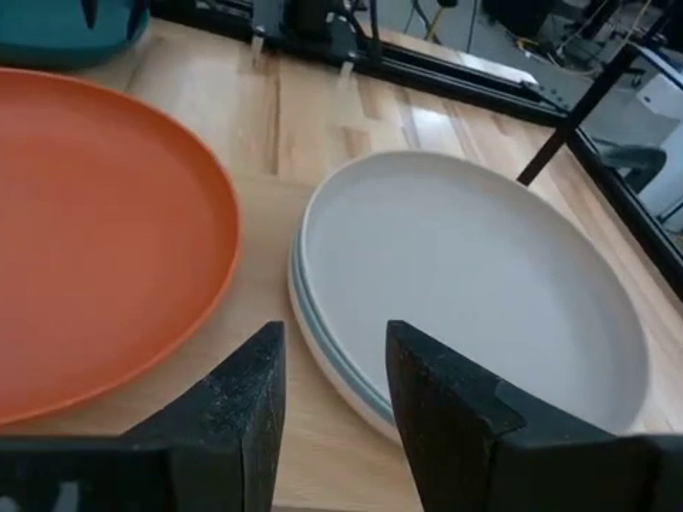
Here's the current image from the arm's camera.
Prompt: How far is the point at (117, 283) located from the cream-white plate at (470, 285)?
a) 19.5 cm b) 39.0 cm c) 156.6 cm d) 78.2 cm
Response: a)

Prompt: How far is the point at (547, 59) located from the orange plate at (2, 226)?
a) 380.4 cm b) 672.7 cm
Response: a)

Prompt: How far is the point at (636, 414) located from the point at (454, 204)?
a) 30.0 cm b) 15.5 cm
Response: b)

Prompt: How far is the point at (575, 165) located from the point at (202, 384)?
a) 29.5 cm b) 61.0 cm c) 42.4 cm
Response: b)

Prompt: Nearer to camera: the orange plate at (2, 226), or the cream-white plate at (470, 285)?
a) the orange plate b) the cream-white plate
Response: a)

Prompt: Is it the case that the point at (547, 59) is closer to the camera than the point at (117, 283)?
a) No b) Yes
Response: a)

